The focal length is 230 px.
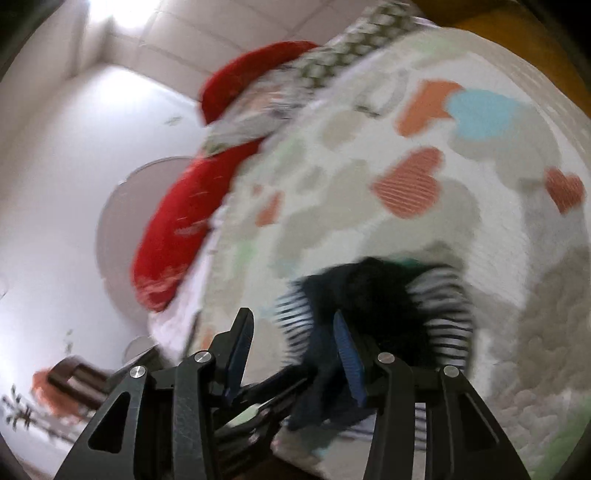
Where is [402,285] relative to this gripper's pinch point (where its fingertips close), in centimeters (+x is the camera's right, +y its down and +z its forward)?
(8.0, -1.4, 2.1)

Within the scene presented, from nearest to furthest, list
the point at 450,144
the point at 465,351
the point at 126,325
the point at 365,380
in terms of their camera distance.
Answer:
the point at 365,380, the point at 465,351, the point at 450,144, the point at 126,325

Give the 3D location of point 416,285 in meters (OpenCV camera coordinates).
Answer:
(0.094, 0.023, 0.152)

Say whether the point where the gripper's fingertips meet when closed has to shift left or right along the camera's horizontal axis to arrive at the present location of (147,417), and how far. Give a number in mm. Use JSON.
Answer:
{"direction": "left", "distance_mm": 47}

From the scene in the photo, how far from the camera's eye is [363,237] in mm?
237

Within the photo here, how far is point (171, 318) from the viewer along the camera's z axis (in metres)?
0.867

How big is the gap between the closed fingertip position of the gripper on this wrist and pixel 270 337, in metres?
0.186

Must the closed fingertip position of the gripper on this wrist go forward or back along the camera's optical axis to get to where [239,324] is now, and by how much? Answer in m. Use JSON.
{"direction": "back", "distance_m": 0.033}

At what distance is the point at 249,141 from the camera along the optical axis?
0.736m

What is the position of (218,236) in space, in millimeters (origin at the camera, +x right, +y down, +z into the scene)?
(-221, -55, 664)

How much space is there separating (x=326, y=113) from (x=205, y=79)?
2.156 metres

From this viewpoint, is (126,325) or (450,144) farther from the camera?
(126,325)

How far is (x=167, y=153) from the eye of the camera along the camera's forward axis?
5.489ft

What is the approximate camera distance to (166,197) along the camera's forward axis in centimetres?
86.4

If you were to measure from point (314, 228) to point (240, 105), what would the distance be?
644 mm

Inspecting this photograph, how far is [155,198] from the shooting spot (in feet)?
5.051

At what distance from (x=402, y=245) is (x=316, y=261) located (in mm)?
117

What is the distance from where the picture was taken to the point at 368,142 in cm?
28.8

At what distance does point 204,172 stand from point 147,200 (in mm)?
1094

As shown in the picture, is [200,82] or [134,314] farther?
[200,82]

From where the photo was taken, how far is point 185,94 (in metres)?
1.848

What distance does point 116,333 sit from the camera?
113.6cm

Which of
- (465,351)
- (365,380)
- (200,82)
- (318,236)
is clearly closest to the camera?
(365,380)

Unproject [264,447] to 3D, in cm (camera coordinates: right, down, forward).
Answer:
(-2.0, 13.9, 11.8)

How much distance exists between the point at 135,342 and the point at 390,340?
1.611m

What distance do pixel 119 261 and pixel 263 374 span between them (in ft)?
5.078

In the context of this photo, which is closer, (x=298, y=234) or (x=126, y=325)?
(x=298, y=234)
